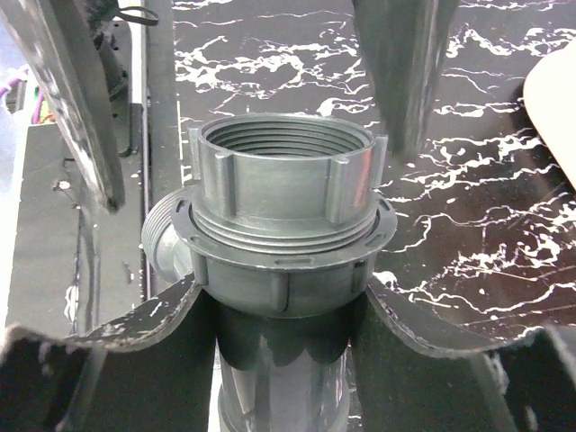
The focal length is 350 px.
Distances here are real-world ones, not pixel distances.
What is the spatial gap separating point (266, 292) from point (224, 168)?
34 millimetres

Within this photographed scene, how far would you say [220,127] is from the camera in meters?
0.11

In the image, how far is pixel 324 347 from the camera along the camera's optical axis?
0.11 metres

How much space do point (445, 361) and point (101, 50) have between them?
16.76 inches

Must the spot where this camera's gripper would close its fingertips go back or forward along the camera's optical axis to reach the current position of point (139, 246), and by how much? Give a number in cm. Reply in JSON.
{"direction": "forward", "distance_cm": 19.9}

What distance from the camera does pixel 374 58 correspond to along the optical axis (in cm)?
12.2

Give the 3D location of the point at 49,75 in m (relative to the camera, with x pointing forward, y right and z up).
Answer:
(0.077, -0.054, 0.032)

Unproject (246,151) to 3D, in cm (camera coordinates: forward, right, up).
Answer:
(12.0, -1.5, 2.3)

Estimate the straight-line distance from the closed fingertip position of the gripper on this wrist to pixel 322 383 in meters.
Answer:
0.05

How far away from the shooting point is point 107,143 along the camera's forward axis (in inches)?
3.72

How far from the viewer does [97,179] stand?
0.09m

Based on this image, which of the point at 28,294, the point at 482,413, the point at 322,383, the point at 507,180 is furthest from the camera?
the point at 507,180

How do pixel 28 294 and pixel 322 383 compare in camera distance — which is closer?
pixel 322 383

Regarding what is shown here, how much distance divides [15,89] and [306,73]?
34.4 centimetres

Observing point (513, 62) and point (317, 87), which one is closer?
point (317, 87)

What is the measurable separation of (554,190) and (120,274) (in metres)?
0.48

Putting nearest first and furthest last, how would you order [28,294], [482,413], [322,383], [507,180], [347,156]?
1. [482,413]
2. [347,156]
3. [322,383]
4. [28,294]
5. [507,180]

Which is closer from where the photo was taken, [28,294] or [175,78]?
[28,294]

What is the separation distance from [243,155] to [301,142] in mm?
44

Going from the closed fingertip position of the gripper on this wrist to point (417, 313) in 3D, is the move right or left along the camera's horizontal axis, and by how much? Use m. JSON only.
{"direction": "right", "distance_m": 0.034}

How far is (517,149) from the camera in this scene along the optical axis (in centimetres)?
42.4

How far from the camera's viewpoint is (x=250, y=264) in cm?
8.7

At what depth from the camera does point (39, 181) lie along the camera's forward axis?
362 mm

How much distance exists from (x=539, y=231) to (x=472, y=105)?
17.4cm

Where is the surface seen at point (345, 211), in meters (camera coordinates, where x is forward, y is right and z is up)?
(0.091, 0.014, 0.002)

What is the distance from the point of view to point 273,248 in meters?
0.09

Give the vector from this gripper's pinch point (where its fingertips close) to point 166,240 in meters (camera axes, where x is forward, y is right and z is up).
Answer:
(0.025, -0.060, 0.009)
